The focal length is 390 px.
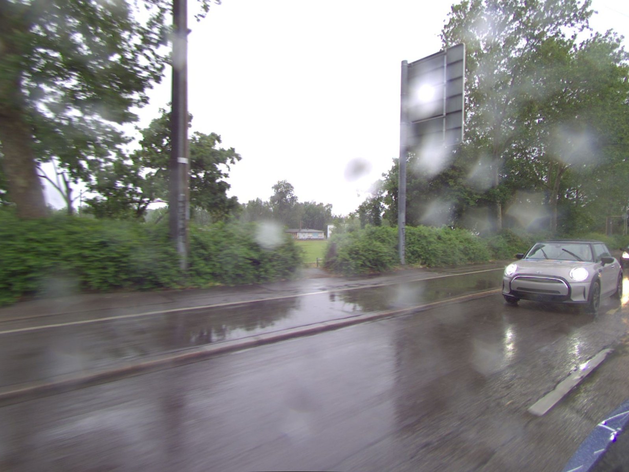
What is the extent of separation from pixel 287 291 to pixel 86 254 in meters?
4.20

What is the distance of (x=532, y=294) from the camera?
823 centimetres

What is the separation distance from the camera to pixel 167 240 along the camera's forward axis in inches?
354

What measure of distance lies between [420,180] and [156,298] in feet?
68.2

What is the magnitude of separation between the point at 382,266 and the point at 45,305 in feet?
34.5

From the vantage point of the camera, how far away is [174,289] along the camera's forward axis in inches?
341

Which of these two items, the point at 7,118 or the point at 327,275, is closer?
the point at 7,118

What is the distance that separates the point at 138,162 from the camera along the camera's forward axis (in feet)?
49.1

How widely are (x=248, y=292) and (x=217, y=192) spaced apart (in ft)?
26.6

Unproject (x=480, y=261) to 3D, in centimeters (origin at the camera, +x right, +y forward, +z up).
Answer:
(799, 1916, -119)

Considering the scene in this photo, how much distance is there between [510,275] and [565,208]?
30.8 meters

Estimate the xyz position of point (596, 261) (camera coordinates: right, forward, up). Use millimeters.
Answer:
(5906, 8459, -517)

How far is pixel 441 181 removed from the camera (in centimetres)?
2445

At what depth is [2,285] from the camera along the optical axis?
642cm

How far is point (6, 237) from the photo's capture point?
674 centimetres

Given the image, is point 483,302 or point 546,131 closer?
point 483,302

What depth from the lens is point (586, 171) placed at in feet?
118

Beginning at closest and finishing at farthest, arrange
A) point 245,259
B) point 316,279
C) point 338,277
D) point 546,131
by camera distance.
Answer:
point 245,259 → point 316,279 → point 338,277 → point 546,131

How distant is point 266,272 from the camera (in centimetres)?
1029

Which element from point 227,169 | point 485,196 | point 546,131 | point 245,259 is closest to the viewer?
point 245,259

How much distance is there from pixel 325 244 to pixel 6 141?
10.7 meters

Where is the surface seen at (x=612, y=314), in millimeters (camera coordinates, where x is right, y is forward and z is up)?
(5610, 7636, -1428)

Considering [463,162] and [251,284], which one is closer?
[251,284]
